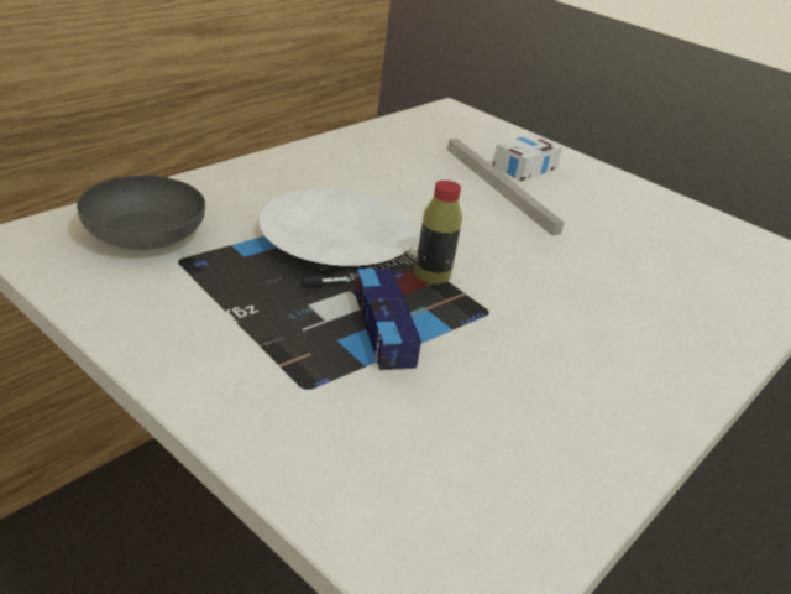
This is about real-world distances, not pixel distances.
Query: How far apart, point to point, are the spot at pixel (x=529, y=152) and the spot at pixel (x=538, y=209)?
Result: 6.0 in
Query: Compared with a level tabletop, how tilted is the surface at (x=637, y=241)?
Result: 0°
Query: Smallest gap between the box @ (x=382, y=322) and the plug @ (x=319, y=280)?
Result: 0.9 in
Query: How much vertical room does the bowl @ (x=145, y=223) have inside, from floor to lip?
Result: 1.4 in
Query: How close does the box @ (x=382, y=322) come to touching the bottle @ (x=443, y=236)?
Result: 2.2 in
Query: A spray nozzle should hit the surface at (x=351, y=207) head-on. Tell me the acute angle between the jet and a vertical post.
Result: 22°
